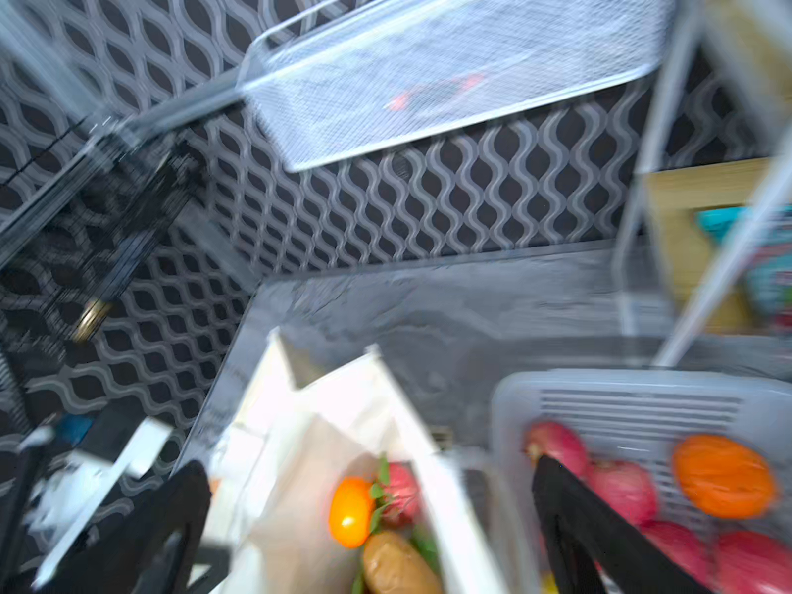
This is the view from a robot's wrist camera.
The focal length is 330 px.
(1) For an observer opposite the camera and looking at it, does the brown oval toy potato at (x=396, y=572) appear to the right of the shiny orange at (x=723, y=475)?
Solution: Yes
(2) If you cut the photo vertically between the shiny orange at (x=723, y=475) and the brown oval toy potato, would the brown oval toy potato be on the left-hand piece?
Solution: Yes
